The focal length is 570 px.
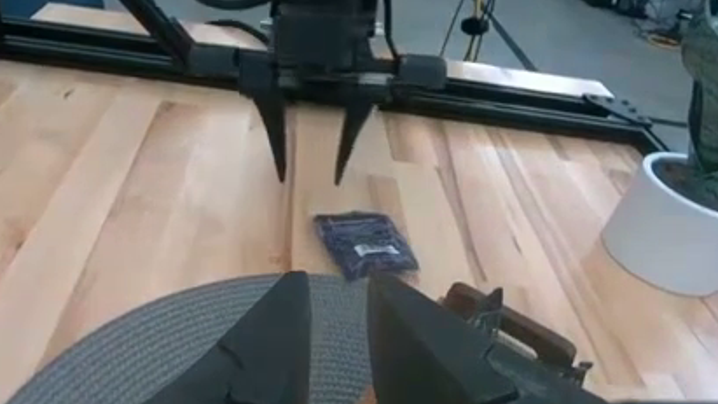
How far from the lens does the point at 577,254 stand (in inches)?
19.16

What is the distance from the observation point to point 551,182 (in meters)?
0.573

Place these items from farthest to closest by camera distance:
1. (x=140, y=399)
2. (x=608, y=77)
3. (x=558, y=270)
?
(x=608, y=77) → (x=558, y=270) → (x=140, y=399)

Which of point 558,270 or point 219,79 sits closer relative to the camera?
point 558,270

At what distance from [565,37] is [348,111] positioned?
3951mm

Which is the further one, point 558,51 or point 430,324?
point 558,51

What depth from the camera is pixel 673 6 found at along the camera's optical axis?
447.6cm

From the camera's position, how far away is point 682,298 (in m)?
0.469

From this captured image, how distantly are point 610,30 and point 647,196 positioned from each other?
4346 millimetres

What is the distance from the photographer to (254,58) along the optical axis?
39.8cm

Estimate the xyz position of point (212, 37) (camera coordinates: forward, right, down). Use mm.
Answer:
(700, -187, -208)

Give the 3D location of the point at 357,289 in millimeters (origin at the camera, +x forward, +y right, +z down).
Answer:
(393, -3, 60)

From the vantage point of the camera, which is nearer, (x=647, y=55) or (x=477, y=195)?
(x=477, y=195)

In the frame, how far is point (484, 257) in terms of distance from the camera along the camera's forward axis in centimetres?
45.6

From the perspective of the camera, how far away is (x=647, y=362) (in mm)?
400

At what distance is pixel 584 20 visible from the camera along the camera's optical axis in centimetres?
442.0

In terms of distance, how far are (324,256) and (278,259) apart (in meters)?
0.035

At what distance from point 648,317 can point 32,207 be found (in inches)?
18.05

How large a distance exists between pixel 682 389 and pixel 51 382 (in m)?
0.384

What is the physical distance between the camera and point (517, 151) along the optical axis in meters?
0.615

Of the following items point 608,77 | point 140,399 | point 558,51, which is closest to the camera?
point 140,399

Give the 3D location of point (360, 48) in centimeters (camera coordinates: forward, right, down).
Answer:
(39.0, 0.0, -10.5)

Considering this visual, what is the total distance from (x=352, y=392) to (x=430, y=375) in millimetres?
266
